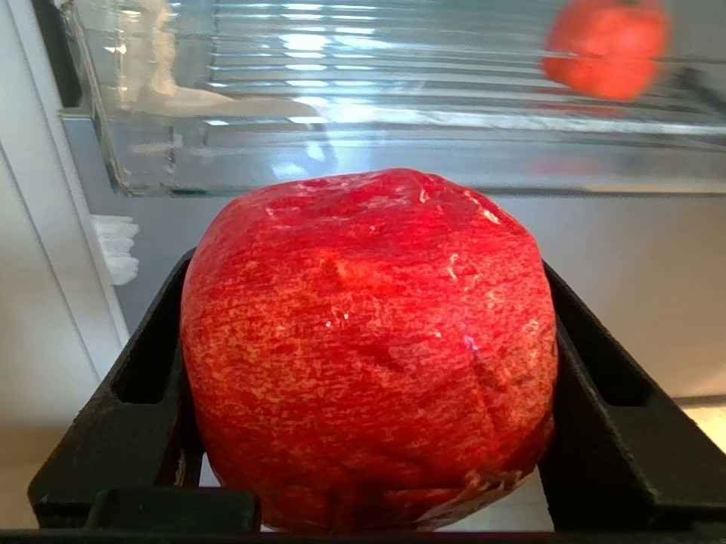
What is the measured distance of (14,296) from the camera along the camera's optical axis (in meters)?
0.59

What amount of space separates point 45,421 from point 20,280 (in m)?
0.36

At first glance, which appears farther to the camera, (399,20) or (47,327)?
(47,327)

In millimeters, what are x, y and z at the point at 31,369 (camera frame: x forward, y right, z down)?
(694, -504, 148)

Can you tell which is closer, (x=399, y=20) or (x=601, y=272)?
(x=399, y=20)

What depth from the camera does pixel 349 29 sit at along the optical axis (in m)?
0.43

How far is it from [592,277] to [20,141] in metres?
0.65

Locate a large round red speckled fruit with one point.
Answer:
(364, 362)

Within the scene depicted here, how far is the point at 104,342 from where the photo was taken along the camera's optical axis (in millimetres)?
678

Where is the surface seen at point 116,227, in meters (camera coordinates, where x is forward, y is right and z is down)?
(0.443, -0.234, -0.042)

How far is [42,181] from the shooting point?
1.594 feet

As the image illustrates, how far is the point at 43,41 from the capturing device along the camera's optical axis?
399mm

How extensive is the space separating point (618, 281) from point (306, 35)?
48.1cm

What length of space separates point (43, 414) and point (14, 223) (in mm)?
428

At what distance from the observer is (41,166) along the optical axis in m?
0.47

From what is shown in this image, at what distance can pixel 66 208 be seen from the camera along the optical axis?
513mm

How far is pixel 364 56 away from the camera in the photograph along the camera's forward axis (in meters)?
0.44

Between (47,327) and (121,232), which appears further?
(47,327)
